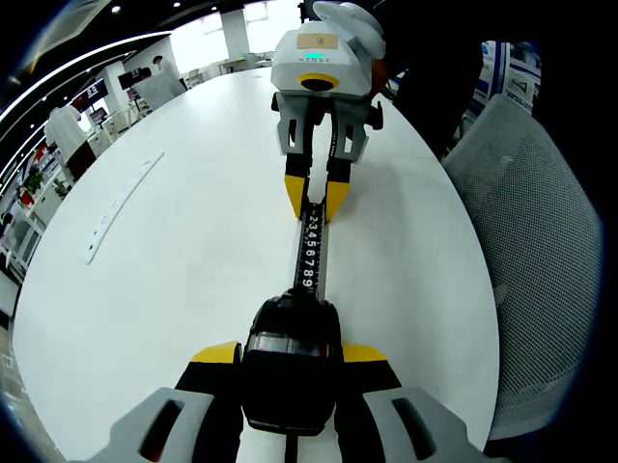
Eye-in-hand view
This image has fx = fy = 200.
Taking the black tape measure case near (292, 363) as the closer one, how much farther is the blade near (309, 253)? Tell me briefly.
Just about 4.8 in.
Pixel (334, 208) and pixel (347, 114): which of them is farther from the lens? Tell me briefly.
Pixel (334, 208) is the more distant one.
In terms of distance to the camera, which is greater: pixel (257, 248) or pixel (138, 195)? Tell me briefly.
Pixel (138, 195) is deeper.
